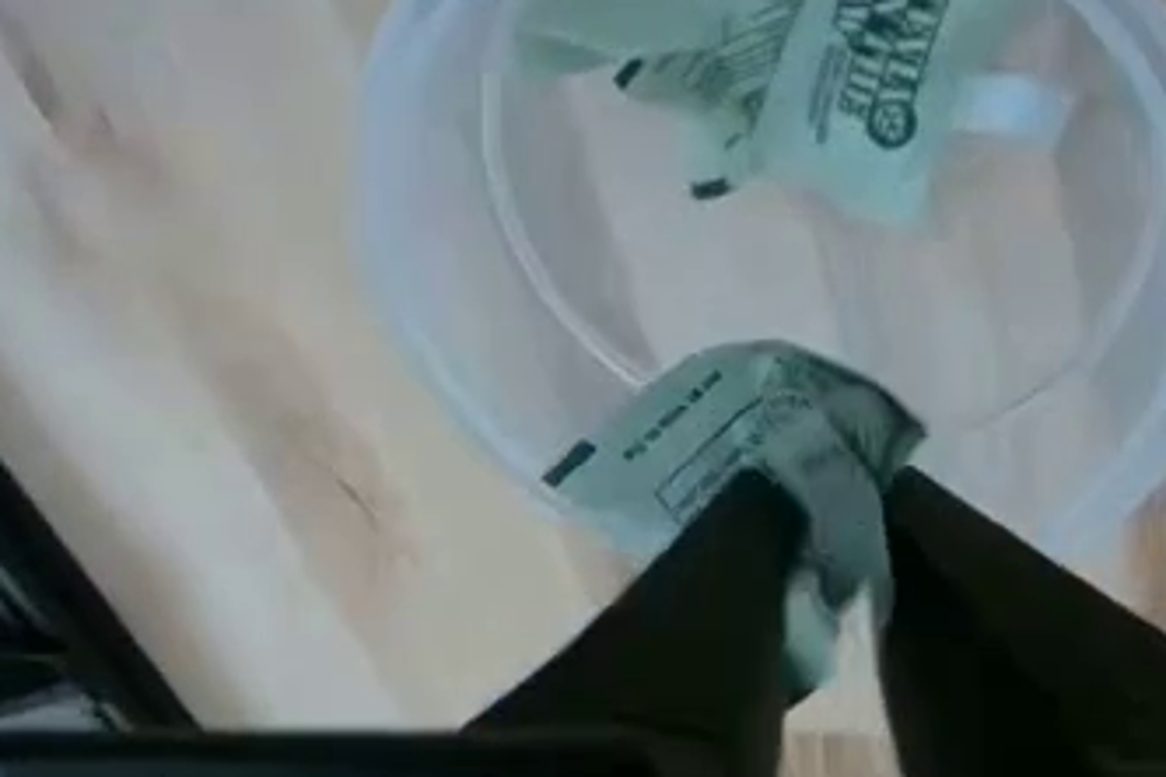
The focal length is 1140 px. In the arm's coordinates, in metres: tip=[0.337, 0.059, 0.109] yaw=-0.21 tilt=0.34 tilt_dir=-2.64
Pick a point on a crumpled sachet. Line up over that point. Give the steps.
Crumpled sachet: pixel (733, 439)
Spot straight below the gripper: (948, 120)
Error right in the image ≈ -0.010 m
Error up in the image ≈ 0.006 m, ignoring height (the point only appears below the landing spot because of the viewpoint)
Image right, in the arm's axes = (cos(yaw), sin(yaw)) = (cos(-0.21), sin(-0.21)) = (0.978, -0.208)
Image up, in the arm's axes = (-sin(yaw), cos(yaw)) = (0.208, 0.978)
Move = error right · image right + error up · image up = -0.010 · (0.978, -0.208) + 0.006 · (0.208, 0.978) = (-0.009, 0.008) m
New position = tip + move = (0.337, 0.059) + (-0.009, 0.008) = (0.328, 0.067) m
Length of the move = √((-0.009)² + 0.008²) = 0.012 m
Lined up before the move (within 0.02 m)? 0.012 < 0.02, so yes
